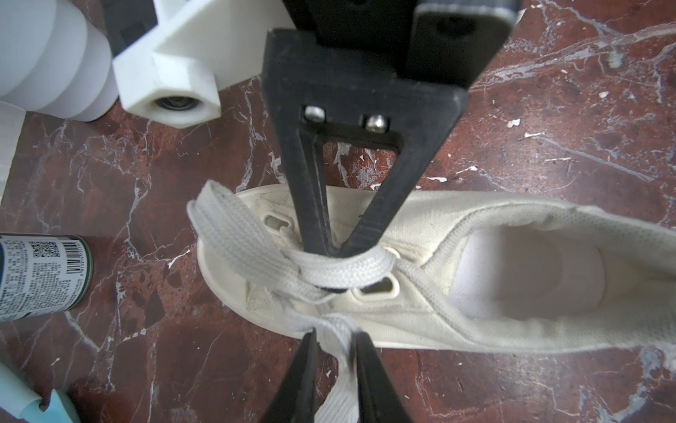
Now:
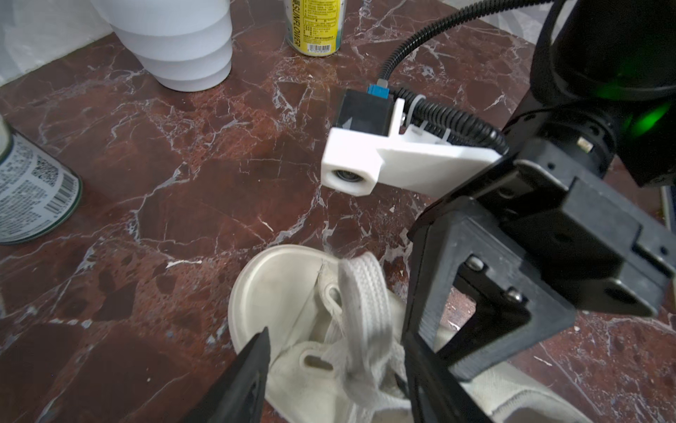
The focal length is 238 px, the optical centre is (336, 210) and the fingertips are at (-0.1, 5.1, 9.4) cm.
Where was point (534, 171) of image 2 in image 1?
out of view
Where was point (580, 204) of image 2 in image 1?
out of view
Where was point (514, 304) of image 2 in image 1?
[386, 133]
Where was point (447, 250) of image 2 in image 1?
[275, 120]
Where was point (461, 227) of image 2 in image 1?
[273, 80]
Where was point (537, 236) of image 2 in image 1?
[343, 19]
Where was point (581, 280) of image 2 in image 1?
[412, 43]
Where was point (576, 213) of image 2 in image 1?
out of view
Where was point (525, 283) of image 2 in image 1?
[378, 99]
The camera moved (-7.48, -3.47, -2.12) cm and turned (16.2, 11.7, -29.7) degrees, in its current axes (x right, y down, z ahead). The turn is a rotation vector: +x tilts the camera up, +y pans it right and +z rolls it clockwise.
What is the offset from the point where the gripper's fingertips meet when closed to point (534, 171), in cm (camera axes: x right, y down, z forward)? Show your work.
Match in image 1: out of view, so can't triangulate
Estimated depth ~ 9.0 cm
Right of the camera = (x - centre x) * depth / focal length = (534 - 336) * 9.0 / 238 = 7.5 cm
Down from the camera = (y - centre y) * depth / focal length = (171 - 210) * 9.0 / 238 = -1.5 cm
From the fingertips = (right, down, depth) - fingertips = (7.5, -1.5, 9.0) - (-0.1, 5.1, 9.4) = (7.6, -6.6, -0.4) cm
Would the fingertips close on that exact spot? no
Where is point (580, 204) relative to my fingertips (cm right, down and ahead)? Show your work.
Match in image 1: out of view, so can't triangulate
Estimated depth ~ 8.6 cm
Right of the camera = (x - centre x) * depth / focal length = (580 - 336) * 8.6 / 238 = 8.8 cm
Down from the camera = (y - centre y) * depth / focal length = (204 - 210) * 8.6 / 238 = -0.2 cm
From the fingertips = (right, down, depth) - fingertips = (8.8, -0.2, 8.6) - (-0.1, 5.1, 9.4) = (8.9, -5.3, -0.8) cm
Would the fingertips close on that exact spot? no
